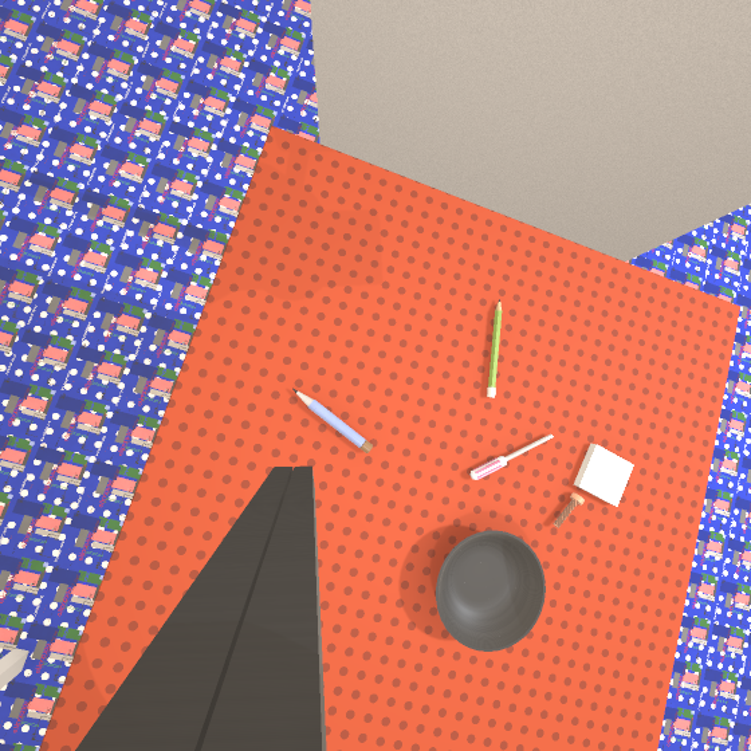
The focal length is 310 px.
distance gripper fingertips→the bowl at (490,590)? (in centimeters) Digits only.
40.3
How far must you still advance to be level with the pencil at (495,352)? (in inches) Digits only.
11.4
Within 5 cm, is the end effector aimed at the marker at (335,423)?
No.
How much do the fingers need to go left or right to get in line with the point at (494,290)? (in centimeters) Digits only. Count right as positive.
20.1
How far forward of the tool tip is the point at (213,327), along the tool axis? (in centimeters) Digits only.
28.1
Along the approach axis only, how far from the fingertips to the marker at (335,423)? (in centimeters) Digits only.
22.9
